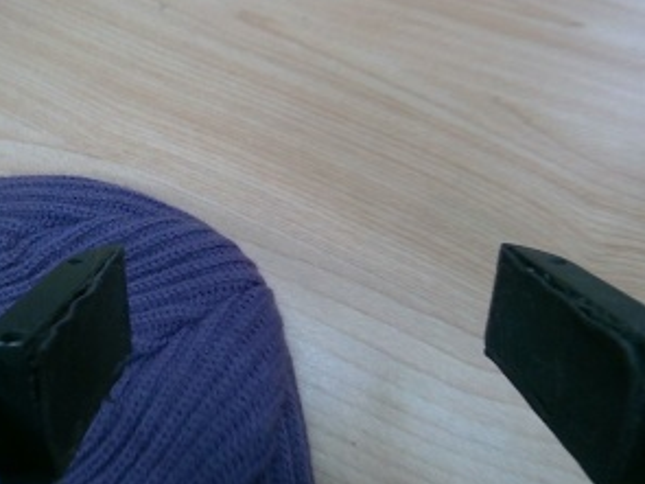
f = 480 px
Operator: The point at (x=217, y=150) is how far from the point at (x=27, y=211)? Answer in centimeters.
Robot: That's roughly 7.1 centimeters.
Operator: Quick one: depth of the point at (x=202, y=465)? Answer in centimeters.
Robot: It's roughly 12.0 centimeters from the lens.
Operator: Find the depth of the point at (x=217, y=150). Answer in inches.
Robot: Roughly 7.1 inches.
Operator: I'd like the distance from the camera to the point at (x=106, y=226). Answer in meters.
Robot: Maybe 0.147 meters.
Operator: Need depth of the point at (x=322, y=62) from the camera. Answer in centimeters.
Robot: It's 20.3 centimeters away.
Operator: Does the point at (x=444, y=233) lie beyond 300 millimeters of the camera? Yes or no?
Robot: no
